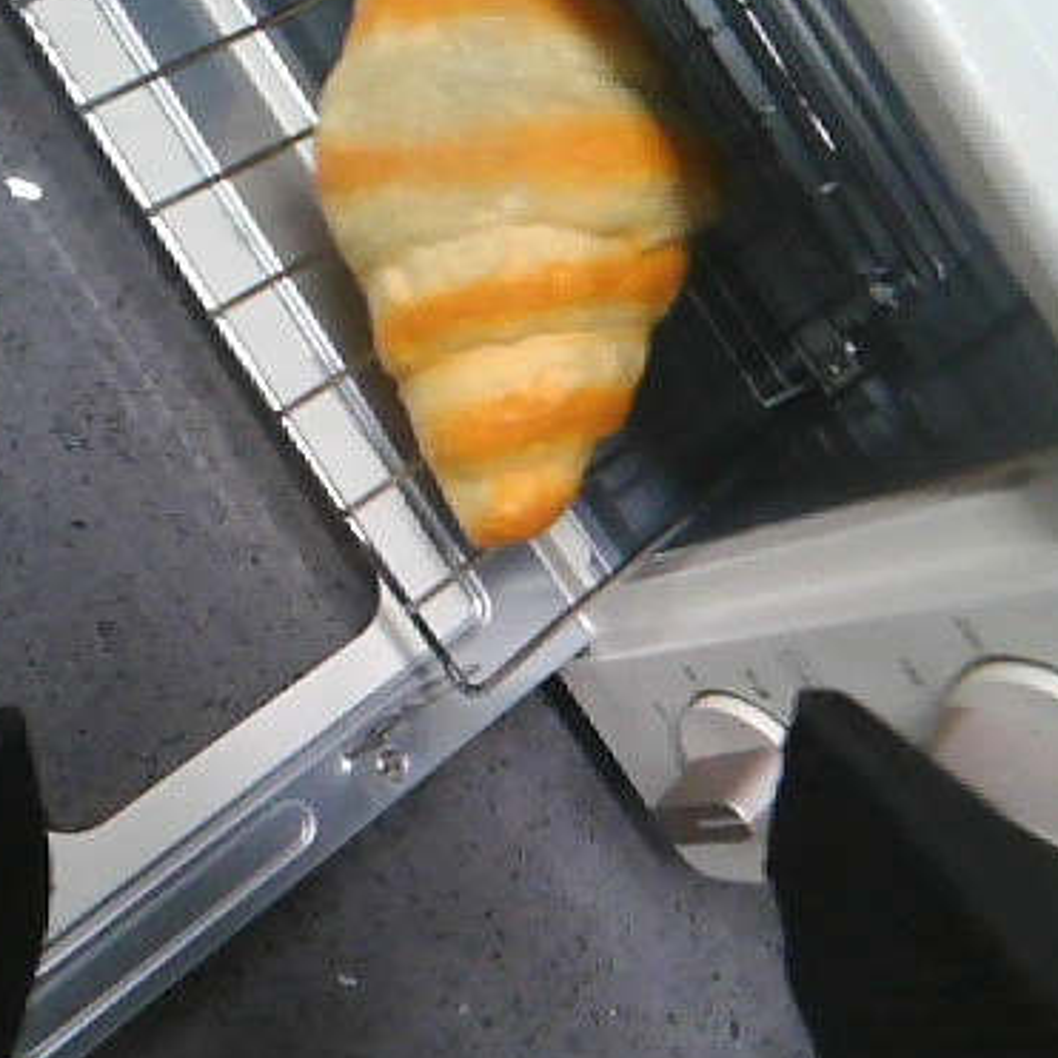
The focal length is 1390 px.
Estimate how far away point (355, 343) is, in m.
0.32
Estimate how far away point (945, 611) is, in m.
0.23
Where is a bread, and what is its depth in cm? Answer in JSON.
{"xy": [517, 178], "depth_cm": 25.3}
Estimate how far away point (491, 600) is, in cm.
32.0
